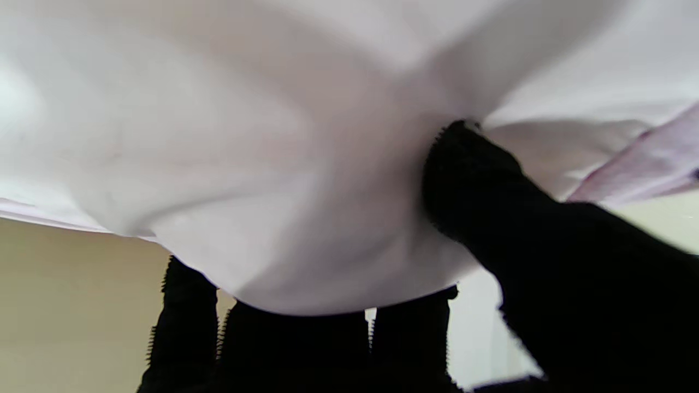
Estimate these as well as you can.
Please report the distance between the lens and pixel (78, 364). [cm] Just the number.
22
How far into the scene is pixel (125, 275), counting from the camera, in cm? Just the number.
24
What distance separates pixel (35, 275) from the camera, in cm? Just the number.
21
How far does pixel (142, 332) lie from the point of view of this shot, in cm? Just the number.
24
